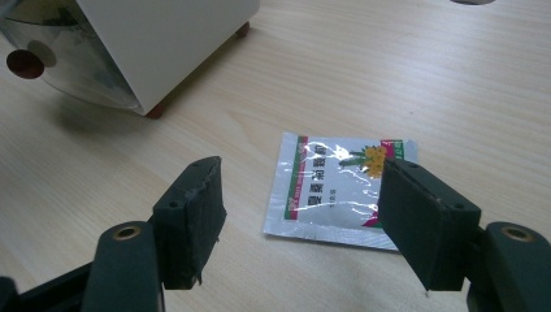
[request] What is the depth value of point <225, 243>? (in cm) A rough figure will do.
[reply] 15 centimeters
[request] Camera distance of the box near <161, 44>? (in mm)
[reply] 183 millimeters
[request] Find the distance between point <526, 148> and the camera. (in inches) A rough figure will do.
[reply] 7 inches
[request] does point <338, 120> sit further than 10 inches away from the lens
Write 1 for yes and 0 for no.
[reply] 0
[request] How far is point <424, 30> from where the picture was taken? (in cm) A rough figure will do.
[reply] 25 centimeters
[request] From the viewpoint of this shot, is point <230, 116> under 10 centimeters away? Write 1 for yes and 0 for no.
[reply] 0
